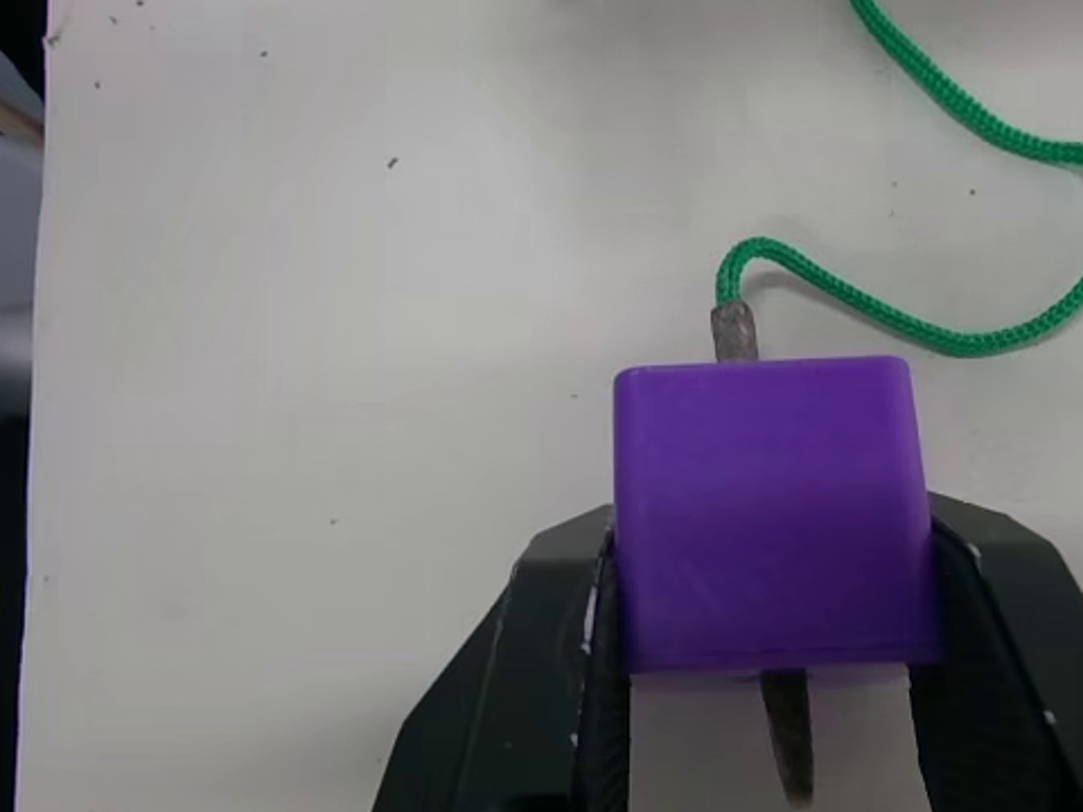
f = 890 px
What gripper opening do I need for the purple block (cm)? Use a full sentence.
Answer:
The purple block measures 3 cm across.
